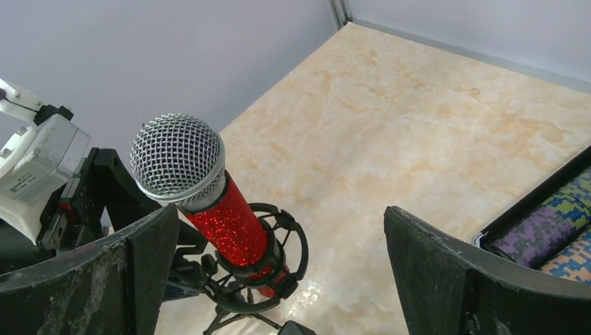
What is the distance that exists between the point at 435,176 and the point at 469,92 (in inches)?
6.30

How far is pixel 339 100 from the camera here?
2.023ft

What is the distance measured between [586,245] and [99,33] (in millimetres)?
684

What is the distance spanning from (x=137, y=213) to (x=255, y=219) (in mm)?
108

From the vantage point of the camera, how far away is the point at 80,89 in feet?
1.81

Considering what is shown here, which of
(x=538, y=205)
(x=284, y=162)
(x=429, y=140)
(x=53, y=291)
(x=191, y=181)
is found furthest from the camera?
(x=284, y=162)

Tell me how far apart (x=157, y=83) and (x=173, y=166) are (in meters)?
0.51

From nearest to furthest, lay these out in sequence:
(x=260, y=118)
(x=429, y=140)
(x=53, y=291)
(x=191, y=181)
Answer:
(x=53, y=291), (x=191, y=181), (x=429, y=140), (x=260, y=118)

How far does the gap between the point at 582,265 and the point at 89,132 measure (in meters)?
0.70

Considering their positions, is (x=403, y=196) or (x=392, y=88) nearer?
(x=403, y=196)

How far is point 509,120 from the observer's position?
470 mm

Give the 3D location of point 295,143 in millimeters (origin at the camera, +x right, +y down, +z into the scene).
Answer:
(0, -41, 593)

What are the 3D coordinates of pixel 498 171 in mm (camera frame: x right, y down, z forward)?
(259, 5, 433)

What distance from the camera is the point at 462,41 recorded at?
597mm

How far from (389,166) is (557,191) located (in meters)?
0.20

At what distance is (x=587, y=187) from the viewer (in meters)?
0.34

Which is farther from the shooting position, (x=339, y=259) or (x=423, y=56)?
(x=423, y=56)

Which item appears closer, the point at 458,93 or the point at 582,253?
the point at 582,253

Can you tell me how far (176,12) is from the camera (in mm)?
584

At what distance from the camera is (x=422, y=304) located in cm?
10.9

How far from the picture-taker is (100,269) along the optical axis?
0.09 meters

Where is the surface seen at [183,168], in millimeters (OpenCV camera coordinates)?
(-58, 0, 175)

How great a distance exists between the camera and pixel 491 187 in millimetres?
425
